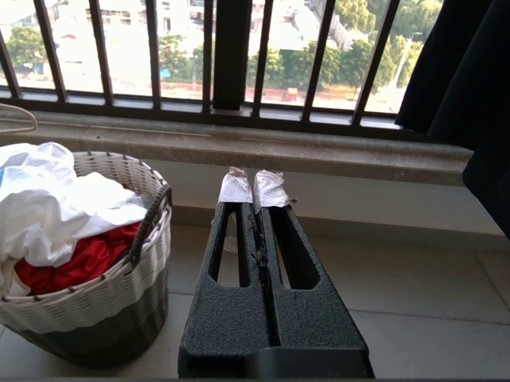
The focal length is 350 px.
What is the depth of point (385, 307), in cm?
86.2
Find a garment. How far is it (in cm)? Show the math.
Location: (102, 248)
Edges: (76, 244), (89, 280)
Apparent size = sqrt((89 - 76)**2 + (280 - 244)**2) = 38 px
Physical size ~ 5.7 cm
Distance from the camera = focal length * physical size / apparent size = 350 * 5.7 / 38 = 52.5 cm
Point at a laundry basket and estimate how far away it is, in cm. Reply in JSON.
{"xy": [92, 322], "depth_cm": 55.0}
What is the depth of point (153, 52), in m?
0.82
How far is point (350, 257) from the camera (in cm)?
97.3
